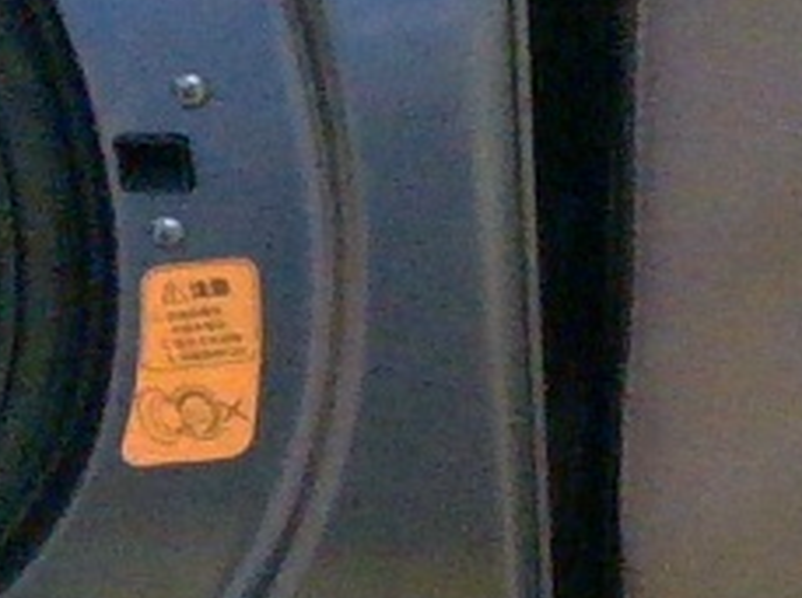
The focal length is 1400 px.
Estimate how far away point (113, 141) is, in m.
0.31
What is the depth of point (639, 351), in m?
0.34
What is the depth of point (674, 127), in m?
0.31
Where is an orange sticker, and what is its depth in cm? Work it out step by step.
Location: (197, 382)
Edge pixels: (141, 361), (260, 361)
Apparent size = 260 − 141 = 119 px
Actual size ≈ 3.0 cm
Depth = focal length × actual size ÷ apparent size = 1400 × 3.0 ÷ 119 = 35.3 cm
